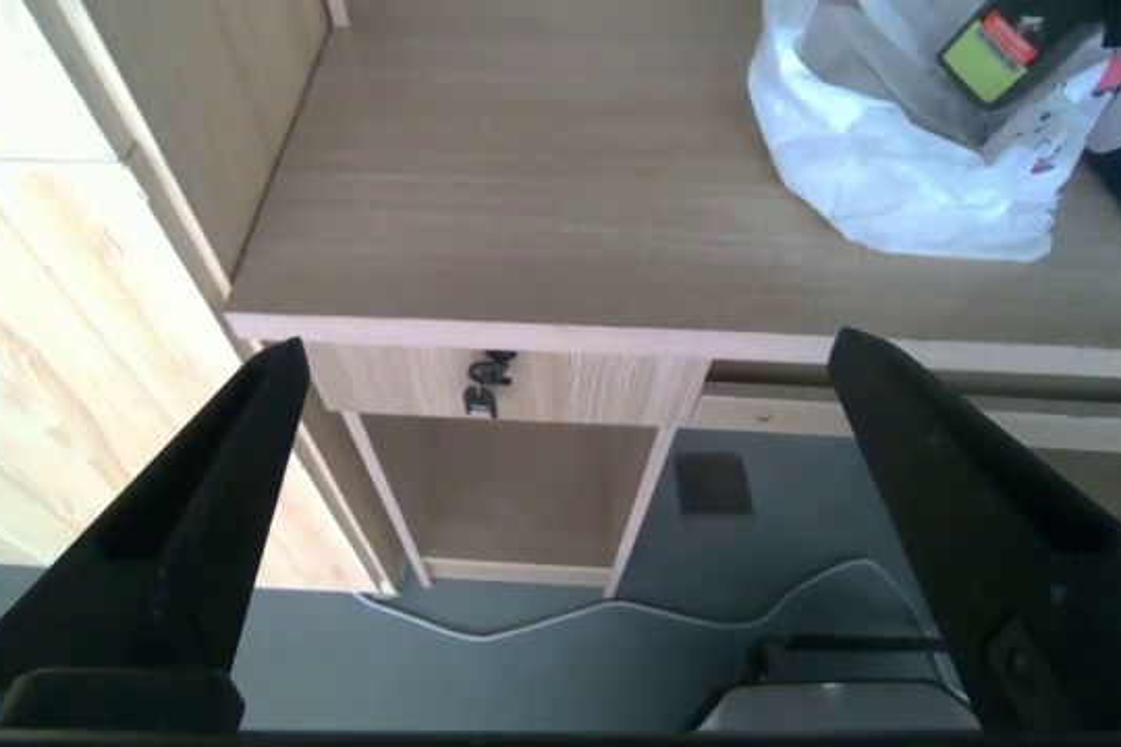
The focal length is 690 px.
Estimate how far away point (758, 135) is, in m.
0.506
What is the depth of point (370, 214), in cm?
46.5
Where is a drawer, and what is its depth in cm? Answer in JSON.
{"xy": [619, 391], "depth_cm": 49.8}
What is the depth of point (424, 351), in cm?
46.3
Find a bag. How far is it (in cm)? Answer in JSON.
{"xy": [933, 175], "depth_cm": 38.7}
